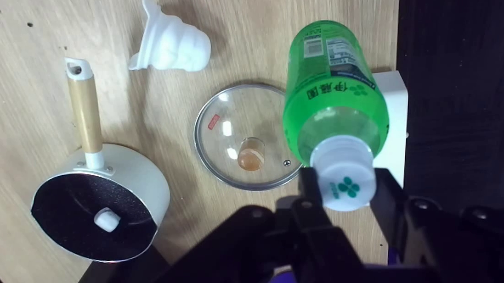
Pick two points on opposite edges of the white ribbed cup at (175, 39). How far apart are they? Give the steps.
Physical span: about 7.4 cm
Opposite edges: (143, 33), (211, 47)
Span in pixels = sqrt((211 - 143)^2 + (47 - 33)^2) = 69 px
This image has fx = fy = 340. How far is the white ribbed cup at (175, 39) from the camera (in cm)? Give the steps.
Depth = focal length * physical span / span in pixels = 340 * 7.4 / 69 = 36.5 cm
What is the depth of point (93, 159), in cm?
42.3
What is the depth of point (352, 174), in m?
0.153
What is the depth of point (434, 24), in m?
1.160
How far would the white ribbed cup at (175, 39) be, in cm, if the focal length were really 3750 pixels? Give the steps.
Depth = focal length * physical span / span in pixels = 3750 * 7.4 / 69 = 402.2 cm
